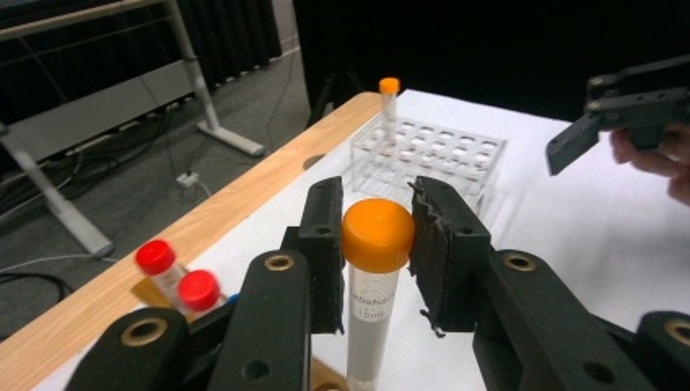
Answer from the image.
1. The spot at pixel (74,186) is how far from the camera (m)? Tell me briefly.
About 1.591 metres from the camera.
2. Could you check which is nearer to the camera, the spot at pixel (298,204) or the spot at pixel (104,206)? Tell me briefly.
It's the spot at pixel (298,204).
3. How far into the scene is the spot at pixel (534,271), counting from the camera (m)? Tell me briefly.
Roughly 0.067 metres from the viewpoint.
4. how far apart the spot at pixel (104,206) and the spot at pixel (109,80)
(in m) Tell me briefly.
Roughly 0.707 metres in a straight line.
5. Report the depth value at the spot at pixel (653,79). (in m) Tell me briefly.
Approximately 0.222 metres.
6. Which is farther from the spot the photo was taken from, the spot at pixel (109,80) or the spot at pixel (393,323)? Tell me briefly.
It's the spot at pixel (109,80).
